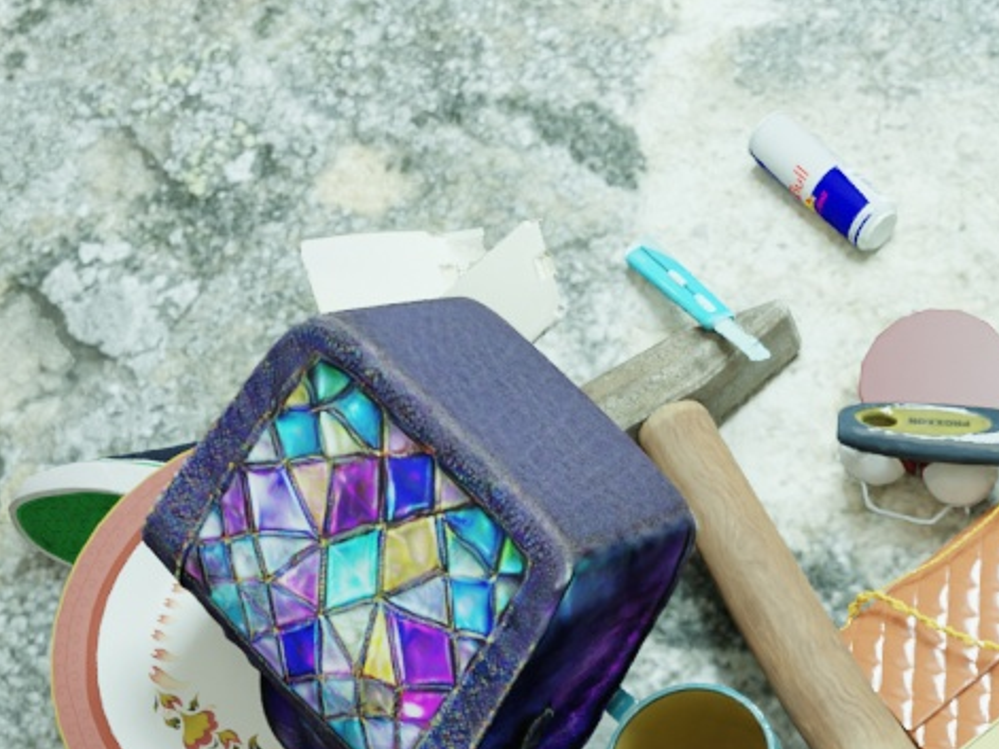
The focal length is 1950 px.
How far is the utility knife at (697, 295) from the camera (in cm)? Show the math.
Edges: (632, 246), (765, 360)
True span across the view ≈ 9.6 cm
Apparent span = √((765 − 632)² + (360 − 246)²) = 175 px
Distance = focal length × true span / apparent span = 1950 × 9.6 / 175 = 107.0 cm
